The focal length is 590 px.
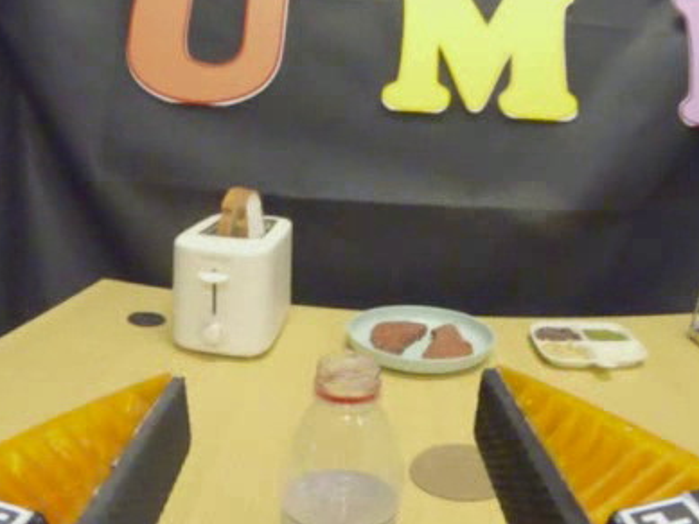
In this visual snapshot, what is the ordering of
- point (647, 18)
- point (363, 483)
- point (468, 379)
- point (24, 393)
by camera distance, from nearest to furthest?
point (363, 483)
point (24, 393)
point (468, 379)
point (647, 18)

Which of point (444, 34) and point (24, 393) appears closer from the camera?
point (24, 393)

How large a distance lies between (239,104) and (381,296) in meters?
0.44

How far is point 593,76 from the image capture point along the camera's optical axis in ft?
3.04

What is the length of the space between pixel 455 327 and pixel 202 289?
0.35 m

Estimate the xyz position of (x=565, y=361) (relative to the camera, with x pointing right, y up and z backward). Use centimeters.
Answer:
(27.5, -15.6, -72.0)

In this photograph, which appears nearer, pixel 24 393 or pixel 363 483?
pixel 363 483

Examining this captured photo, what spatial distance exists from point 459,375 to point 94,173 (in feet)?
2.32

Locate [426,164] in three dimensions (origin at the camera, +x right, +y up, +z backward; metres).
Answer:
(0.128, 0.183, -0.954)

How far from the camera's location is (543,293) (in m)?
1.01

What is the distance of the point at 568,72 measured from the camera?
927 millimetres

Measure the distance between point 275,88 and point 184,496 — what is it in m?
0.74

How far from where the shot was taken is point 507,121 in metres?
0.94

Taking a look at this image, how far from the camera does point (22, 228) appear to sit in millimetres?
975

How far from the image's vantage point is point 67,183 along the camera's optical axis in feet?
3.18

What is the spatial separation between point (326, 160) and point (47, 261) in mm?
555

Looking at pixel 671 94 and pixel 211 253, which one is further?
pixel 671 94

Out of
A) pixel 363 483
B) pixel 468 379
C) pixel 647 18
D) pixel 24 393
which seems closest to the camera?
pixel 363 483

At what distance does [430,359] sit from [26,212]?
2.522 ft

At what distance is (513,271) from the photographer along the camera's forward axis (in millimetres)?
999

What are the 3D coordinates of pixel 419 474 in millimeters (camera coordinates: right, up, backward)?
(59, -212, -474)

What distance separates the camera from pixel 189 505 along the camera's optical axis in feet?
1.39

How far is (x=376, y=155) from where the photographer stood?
95.0 centimetres
